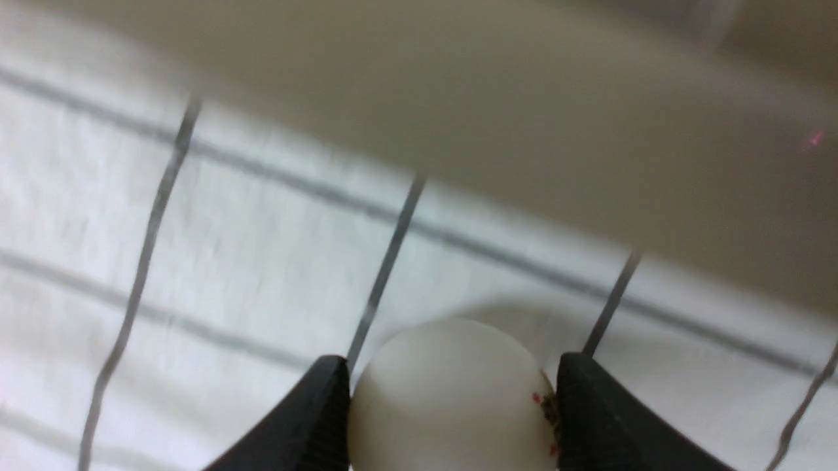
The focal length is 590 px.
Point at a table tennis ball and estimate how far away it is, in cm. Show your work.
Location: (446, 416)
Endpoints: (353, 395), (544, 395)
Size in the image = 544 − 353 = 191 px
Actual size ≈ 3.2 cm
Distance from the camera = focal length × actual size / size in the image = 590 × 3.2 / 191 = 9.9 cm
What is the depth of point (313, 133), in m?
0.12
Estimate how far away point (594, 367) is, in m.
0.11
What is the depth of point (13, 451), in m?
0.13
